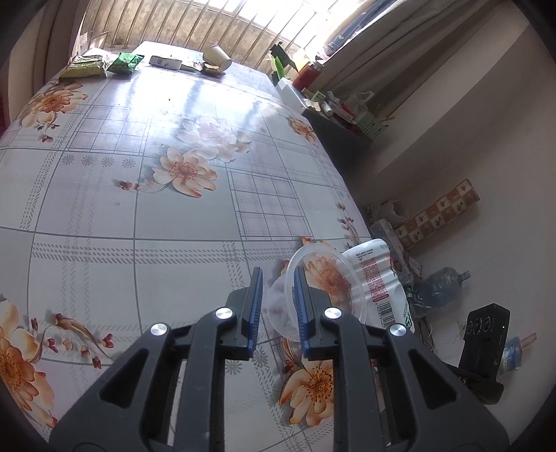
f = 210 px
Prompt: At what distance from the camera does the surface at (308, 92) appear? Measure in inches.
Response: 36.6 inches.

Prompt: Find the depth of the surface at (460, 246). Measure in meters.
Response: 1.162 meters.

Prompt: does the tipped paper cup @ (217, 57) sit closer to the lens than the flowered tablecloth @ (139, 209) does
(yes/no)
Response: No.

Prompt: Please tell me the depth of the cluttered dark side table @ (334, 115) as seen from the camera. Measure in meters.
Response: 0.997 meters.

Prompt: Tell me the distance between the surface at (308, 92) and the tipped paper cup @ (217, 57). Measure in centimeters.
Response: 56.3 centimeters.

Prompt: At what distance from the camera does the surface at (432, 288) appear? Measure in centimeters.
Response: 113.4 centimeters.

